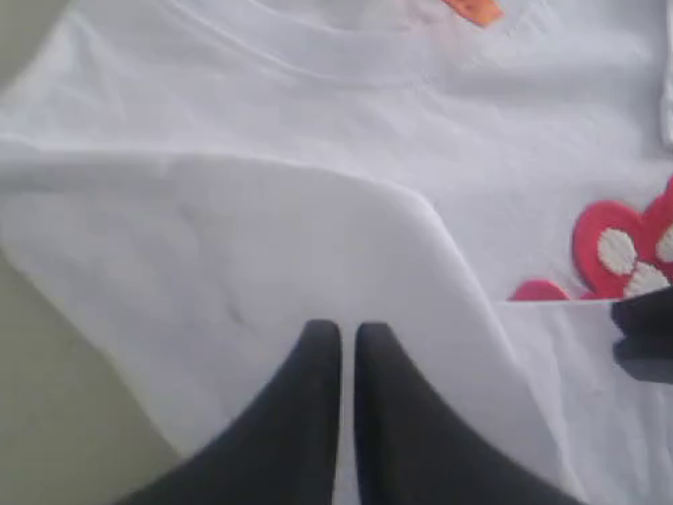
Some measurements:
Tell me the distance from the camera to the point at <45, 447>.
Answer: 17.4 centimetres
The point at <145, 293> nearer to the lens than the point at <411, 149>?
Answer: yes
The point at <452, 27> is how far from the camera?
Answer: 24.9 centimetres
